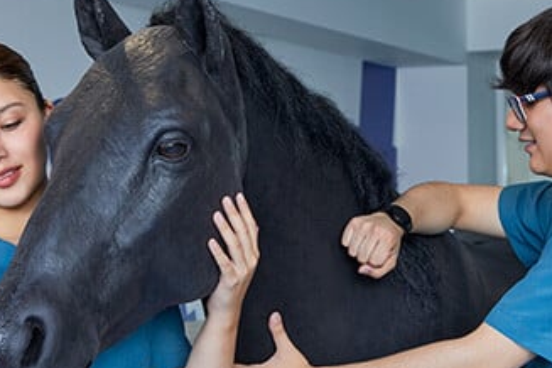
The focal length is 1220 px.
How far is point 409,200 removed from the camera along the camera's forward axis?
196cm

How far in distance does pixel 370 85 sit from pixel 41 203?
19.3ft

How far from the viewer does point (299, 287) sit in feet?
5.80

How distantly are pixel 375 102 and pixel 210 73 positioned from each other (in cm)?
574

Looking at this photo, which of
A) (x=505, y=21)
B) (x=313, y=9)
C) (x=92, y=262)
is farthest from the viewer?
(x=505, y=21)

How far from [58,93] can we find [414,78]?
10.4 ft

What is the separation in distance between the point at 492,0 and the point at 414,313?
5.56 m

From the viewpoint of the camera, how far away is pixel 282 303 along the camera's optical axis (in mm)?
1755

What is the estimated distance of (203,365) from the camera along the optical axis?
1546 millimetres

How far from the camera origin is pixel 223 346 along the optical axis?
155 centimetres

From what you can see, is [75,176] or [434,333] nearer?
[75,176]

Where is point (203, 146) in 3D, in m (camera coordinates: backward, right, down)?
(-1.52, -0.09, -0.05)

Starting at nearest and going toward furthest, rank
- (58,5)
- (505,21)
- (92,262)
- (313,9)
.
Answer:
(92,262) → (58,5) → (313,9) → (505,21)

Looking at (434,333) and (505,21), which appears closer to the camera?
(434,333)

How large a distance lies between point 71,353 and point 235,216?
0.96 ft

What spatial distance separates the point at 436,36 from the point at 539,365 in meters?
5.31

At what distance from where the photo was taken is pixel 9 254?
1.52 metres

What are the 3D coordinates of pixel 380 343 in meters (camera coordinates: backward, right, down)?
(-1.83, 0.16, 0.24)

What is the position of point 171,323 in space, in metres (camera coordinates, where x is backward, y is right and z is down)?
(-1.64, -0.14, 0.19)

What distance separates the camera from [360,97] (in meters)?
7.15

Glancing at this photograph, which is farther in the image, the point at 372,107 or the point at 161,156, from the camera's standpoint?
the point at 372,107

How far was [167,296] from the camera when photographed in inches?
59.8

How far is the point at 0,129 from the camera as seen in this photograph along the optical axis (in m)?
1.52
